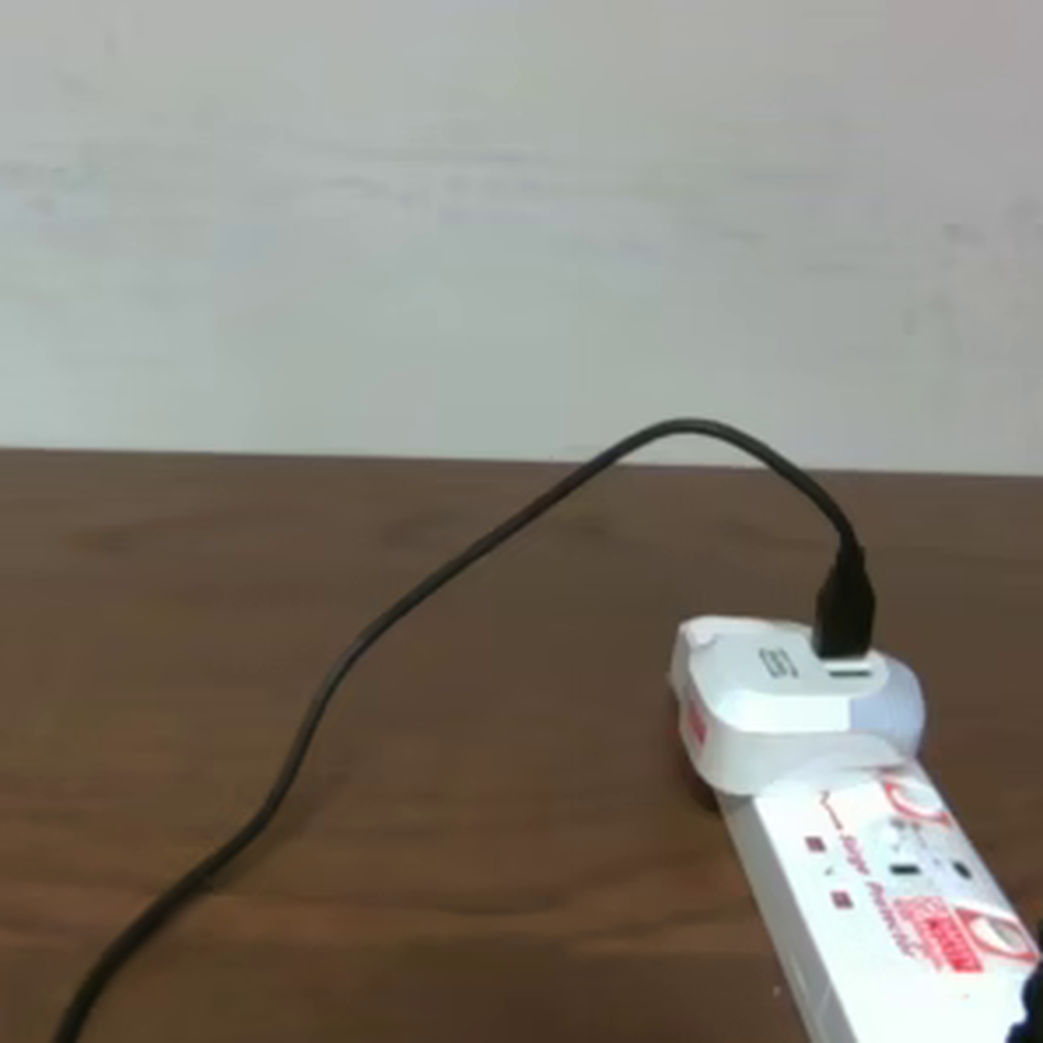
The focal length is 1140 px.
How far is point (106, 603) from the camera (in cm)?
48.1
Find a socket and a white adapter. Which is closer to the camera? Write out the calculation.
Socket: pixel (897, 943), depth ≈ 29.8 cm
White adapter: pixel (789, 701), depth ≈ 33.9 cm
Depths: 29.8 < 33.9
Closer: socket
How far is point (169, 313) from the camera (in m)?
0.58
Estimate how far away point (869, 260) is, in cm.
57.8
